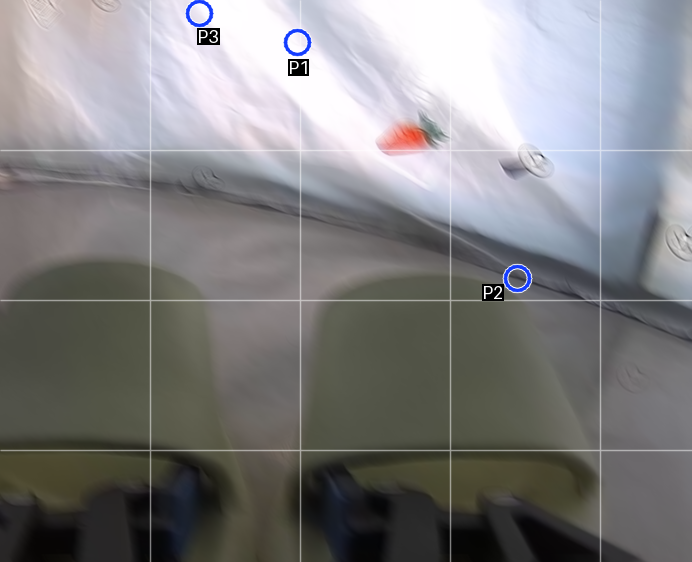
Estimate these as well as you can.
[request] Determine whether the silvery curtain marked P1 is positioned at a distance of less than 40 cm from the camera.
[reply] no
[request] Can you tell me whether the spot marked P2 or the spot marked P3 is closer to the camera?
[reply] spot marked P2
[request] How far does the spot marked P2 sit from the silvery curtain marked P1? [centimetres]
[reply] 37.0
